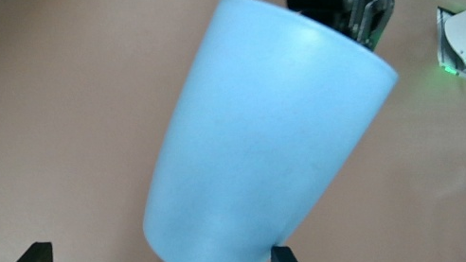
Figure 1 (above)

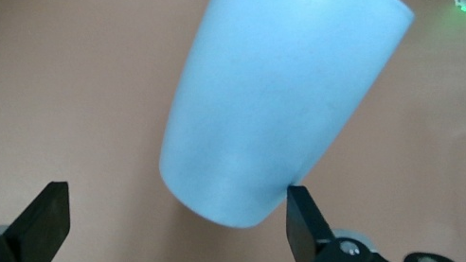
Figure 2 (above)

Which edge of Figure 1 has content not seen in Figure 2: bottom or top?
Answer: Top.
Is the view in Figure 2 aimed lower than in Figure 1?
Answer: Yes.
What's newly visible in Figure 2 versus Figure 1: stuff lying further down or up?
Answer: Down.
